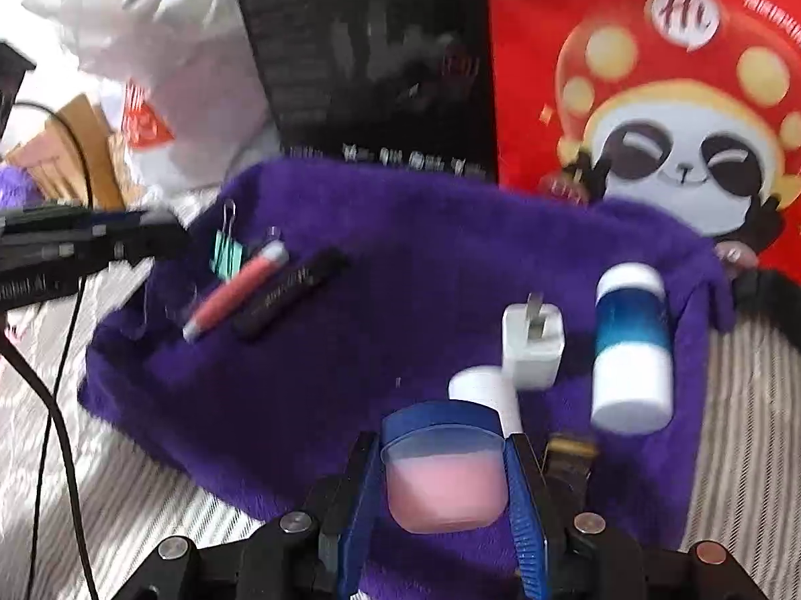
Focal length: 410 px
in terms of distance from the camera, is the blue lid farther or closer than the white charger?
closer
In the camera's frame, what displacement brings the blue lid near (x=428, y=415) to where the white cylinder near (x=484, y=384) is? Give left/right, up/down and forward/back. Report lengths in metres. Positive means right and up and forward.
0.021, 0.003, 0.051
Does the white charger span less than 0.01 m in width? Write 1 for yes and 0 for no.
0
